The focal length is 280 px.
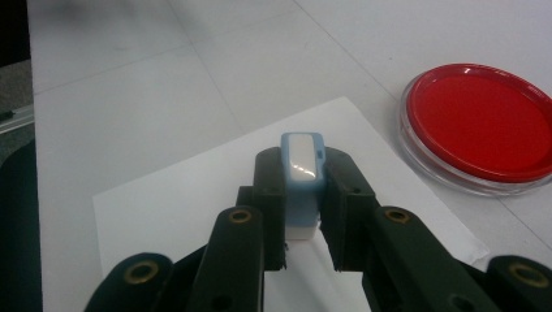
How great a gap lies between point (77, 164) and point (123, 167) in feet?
0.084

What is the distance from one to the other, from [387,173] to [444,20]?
0.494 ft

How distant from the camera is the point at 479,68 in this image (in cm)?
16.1

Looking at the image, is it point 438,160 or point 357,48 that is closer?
point 438,160

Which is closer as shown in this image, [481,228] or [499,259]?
[499,259]

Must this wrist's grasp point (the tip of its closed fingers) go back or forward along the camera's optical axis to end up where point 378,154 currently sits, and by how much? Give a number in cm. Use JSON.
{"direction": "forward", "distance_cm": 3.8}

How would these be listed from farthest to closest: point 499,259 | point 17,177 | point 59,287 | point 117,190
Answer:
point 17,177, point 117,190, point 59,287, point 499,259

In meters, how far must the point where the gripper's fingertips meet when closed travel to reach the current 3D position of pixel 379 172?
0.055

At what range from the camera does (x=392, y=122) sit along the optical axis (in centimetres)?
16.2

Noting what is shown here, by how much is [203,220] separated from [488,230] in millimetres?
131

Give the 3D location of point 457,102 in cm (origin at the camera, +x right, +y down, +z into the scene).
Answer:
(9.9, -2.9, 15.2)

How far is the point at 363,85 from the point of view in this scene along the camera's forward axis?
0.179m

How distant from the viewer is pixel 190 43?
0.675 ft

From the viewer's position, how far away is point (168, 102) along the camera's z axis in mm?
175

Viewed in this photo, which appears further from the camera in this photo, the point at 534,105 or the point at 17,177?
the point at 17,177

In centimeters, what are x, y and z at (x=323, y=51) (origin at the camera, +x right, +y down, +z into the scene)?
(3.4, -7.3, 19.7)

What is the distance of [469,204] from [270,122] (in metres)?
0.109

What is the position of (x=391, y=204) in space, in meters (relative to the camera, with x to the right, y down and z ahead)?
(0.055, 0.023, 0.134)

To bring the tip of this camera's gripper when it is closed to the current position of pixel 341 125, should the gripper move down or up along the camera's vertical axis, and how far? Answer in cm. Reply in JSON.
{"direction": "up", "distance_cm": 2.4}

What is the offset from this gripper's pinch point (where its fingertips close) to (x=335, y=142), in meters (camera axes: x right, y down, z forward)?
(0.024, -0.014, 0.043)

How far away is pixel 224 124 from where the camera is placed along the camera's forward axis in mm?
165

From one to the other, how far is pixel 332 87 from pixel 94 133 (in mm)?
145

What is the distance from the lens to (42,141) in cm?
16.1

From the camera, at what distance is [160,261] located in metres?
0.058

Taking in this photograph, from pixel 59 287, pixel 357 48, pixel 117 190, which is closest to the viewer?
pixel 59 287

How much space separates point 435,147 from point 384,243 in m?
0.095

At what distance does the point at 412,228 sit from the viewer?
63 mm
